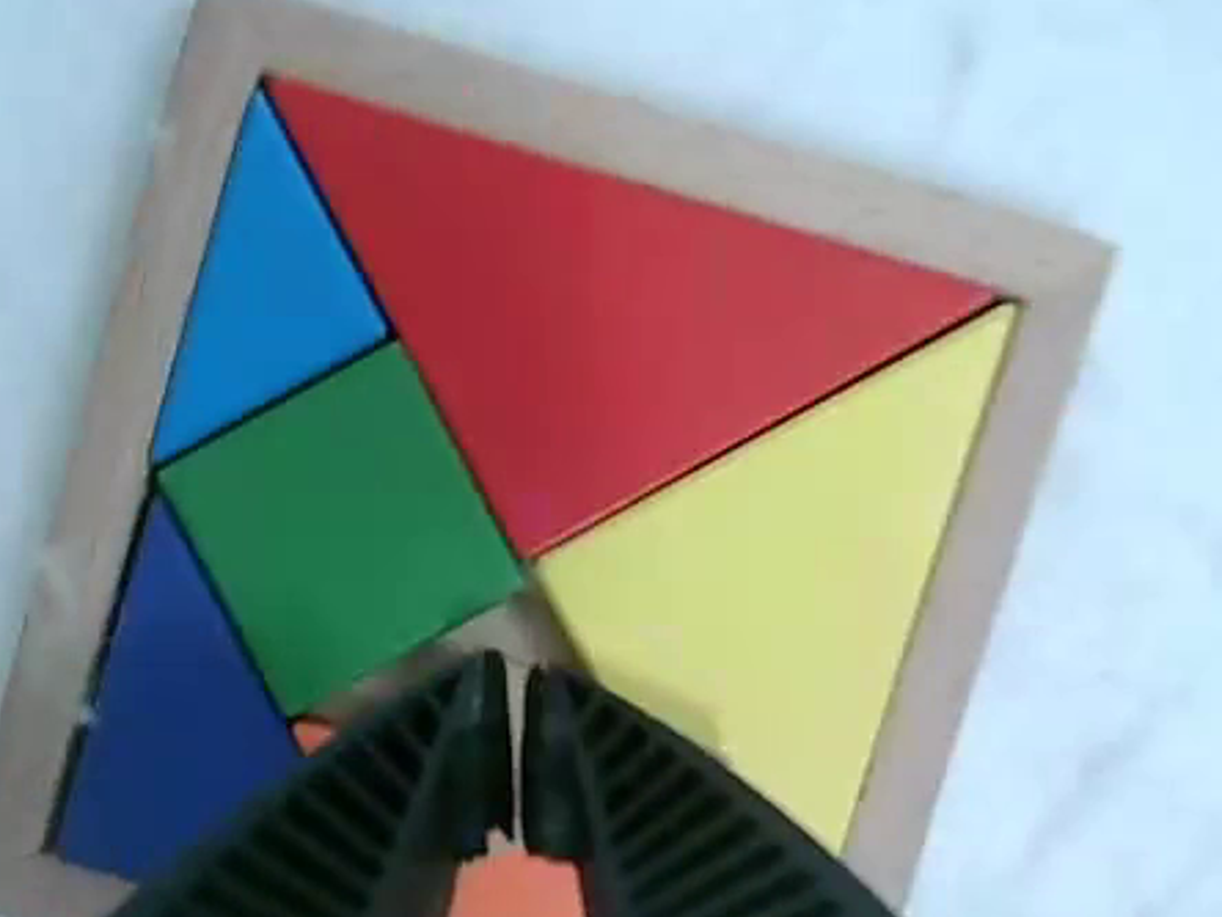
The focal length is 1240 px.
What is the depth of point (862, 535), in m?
0.158
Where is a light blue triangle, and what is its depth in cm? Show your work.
Position in the image: (284, 309)
Endpoints: (200, 276), (383, 326)
Span in pixels = √((383 - 200)² + (326 - 276)²) = 190 px
True span ≈ 2.4 cm
Depth = focal length × true span / span in pixels = 1240 × 2.4 / 190 = 15.7 cm
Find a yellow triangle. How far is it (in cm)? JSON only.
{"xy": [749, 598], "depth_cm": 15.7}
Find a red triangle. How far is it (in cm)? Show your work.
Position in the image: (601, 329)
Endpoints: (523, 551), (633, 182)
Span in pixels = √((633 - 523)² + (551 - 182)²) = 385 px
True span ≈ 4.9 cm
Depth = focal length × true span / span in pixels = 1240 × 4.9 / 385 = 15.8 cm
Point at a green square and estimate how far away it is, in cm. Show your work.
Position in the image: (339, 524)
Endpoints: (275, 404), (407, 649)
Span in pixels = √((407 - 275)² + (649 - 404)²) = 278 px
True span ≈ 3.5 cm
Depth = focal length × true span / span in pixels = 1240 × 3.5 / 278 = 15.6 cm
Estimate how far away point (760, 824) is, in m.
0.105
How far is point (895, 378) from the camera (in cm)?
15.6
